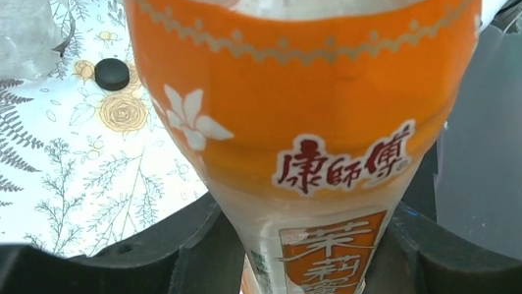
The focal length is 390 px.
After a 40 centimeters push forward along its pointing axis, is the end effector still shy of the black cap at (x=112, y=76)? Reply YES or NO.
NO
Tell me the sideways offset of the black cap at (x=112, y=76) relative to the end effector. (Unit: cm)
18.1 centimeters left
